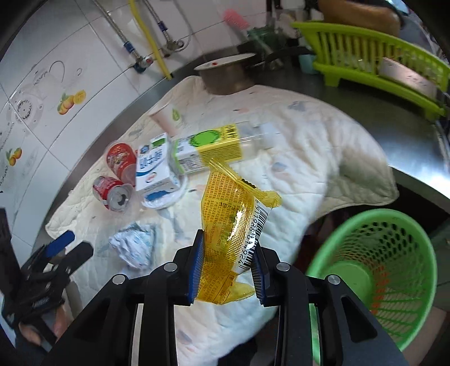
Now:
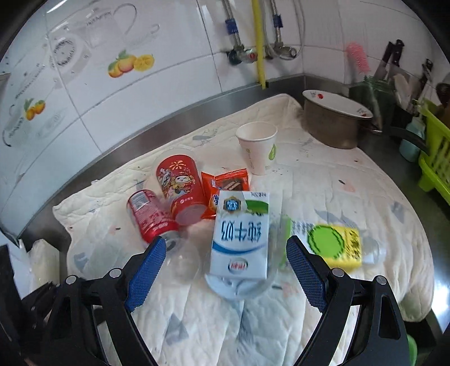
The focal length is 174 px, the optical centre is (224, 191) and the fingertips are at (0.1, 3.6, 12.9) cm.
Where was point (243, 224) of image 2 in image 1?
[152, 155]
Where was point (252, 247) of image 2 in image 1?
[157, 163]
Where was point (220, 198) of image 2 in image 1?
[138, 149]
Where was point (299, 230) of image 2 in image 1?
[184, 140]
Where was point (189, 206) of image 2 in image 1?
[126, 166]
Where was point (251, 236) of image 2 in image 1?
[156, 158]
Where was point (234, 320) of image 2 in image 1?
[169, 229]
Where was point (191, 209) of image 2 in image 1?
[129, 169]
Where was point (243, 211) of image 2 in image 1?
[151, 149]
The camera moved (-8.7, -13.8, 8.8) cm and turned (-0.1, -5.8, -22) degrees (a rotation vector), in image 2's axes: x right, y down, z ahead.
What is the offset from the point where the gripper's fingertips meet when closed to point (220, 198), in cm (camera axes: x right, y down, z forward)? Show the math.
In image 1: (138, 149)
Lens distortion: too large to triangulate
Depth ≈ 22.0 cm
Right of the camera = (x - centre x) · depth / focal length = (220 - 224) · 22.0 / 174 = -0.5 cm
Down from the camera = (y - centre y) · depth / focal length = (198 - 191) · 22.0 / 174 = 0.9 cm
From the fingertips = (right, down, depth) - fingertips = (-0.5, 0.9, 22.0) - (0.1, 3.6, 12.9) = (-0.6, -2.7, 9.1) cm
Between the fingers? no
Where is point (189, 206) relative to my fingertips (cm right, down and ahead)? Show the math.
In image 1: (126, 166)
Lens distortion: too large to triangulate
Depth ≈ 24.6 cm
Right of the camera = (x - centre x) · depth / focal length = (189 - 224) · 24.6 / 174 = -4.9 cm
Down from the camera = (y - centre y) · depth / focal length = (206 - 191) · 24.6 / 174 = 2.1 cm
From the fingertips = (right, down, depth) - fingertips = (-4.9, 2.1, 24.6) - (0.1, 3.6, 12.9) = (-5.0, -1.5, 11.7) cm
Between the fingers? no
